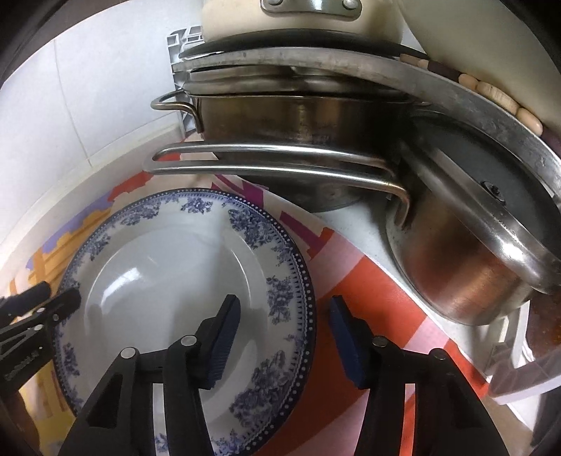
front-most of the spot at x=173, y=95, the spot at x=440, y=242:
the spot at x=440, y=242
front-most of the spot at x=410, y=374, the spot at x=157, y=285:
the spot at x=410, y=374
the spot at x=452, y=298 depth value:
9.4 cm
